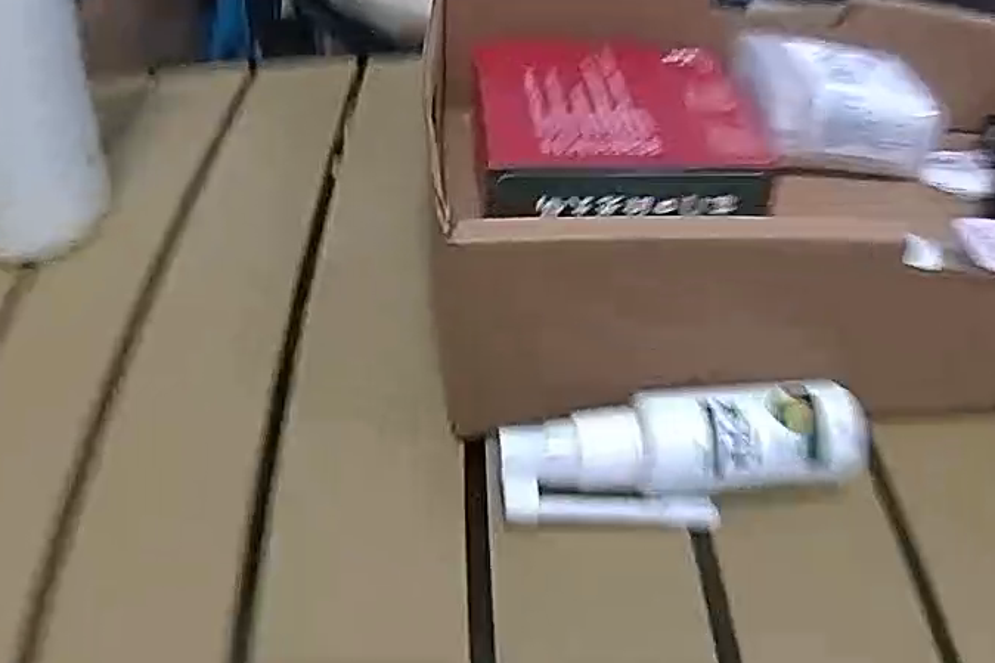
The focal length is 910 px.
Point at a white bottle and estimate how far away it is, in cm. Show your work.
Position in the image: (657, 459)
Endpoints: (500, 473), (867, 446)
Apparent size = sqrt((867 - 500)^2 + (473 - 446)^2) = 368 px
Physical size ≈ 9.6 cm
Depth = focal length * physical size / apparent size = 910 * 9.6 / 368 = 23.7 cm
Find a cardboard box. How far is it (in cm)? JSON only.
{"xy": [551, 319], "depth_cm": 22.3}
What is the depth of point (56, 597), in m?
0.204
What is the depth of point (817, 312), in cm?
23.0
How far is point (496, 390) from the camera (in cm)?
23.8
